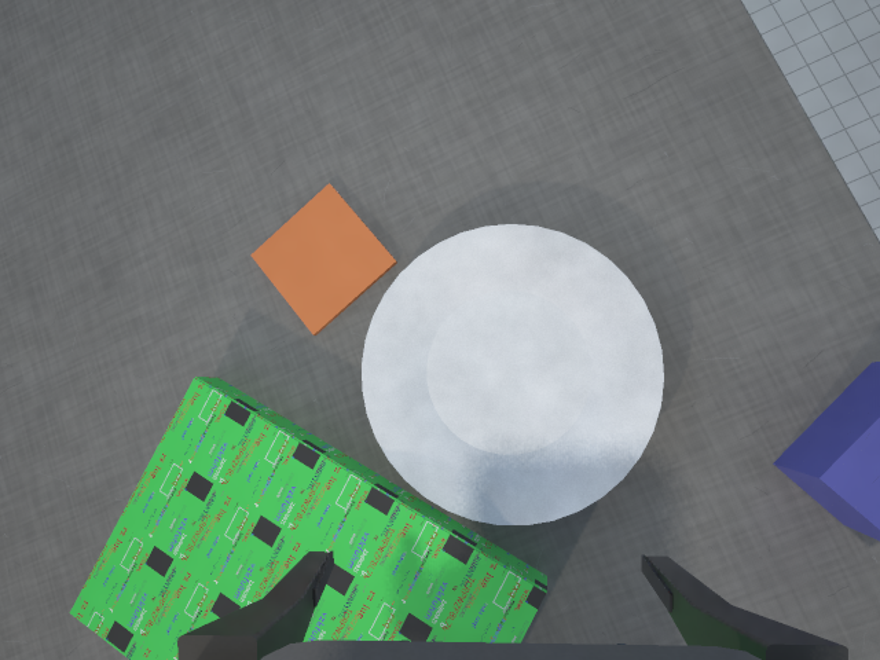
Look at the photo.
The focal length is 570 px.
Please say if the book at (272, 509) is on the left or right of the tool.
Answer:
left
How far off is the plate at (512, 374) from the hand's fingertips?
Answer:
approx. 18.7 cm
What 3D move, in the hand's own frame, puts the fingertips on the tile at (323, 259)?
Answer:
left by 9.2 cm / up by 9.2 cm / forward by 21.7 cm
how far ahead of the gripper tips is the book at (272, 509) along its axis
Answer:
approx. 17.1 cm
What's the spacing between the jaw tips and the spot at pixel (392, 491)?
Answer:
approx. 18.2 cm
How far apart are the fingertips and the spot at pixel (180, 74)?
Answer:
approx. 40.3 cm
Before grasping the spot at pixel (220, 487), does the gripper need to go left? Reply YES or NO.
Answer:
YES
